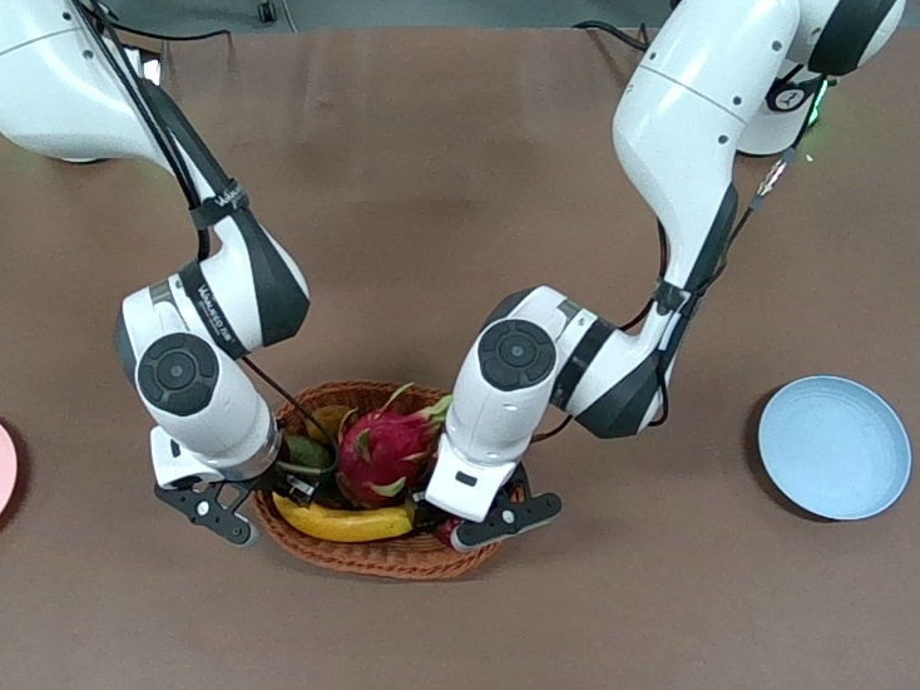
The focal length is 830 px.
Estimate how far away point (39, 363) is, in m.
1.177
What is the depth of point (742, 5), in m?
0.651
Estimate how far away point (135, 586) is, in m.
1.062
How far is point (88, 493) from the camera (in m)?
1.108
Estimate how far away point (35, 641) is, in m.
1.040
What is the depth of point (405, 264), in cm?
122.3
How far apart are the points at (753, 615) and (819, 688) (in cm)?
10.9
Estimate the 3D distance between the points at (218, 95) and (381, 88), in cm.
26.4
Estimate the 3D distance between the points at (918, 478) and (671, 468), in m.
0.318
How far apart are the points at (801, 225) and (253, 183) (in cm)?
83.3
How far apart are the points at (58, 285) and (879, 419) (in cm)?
117.6
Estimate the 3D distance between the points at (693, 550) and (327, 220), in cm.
70.3
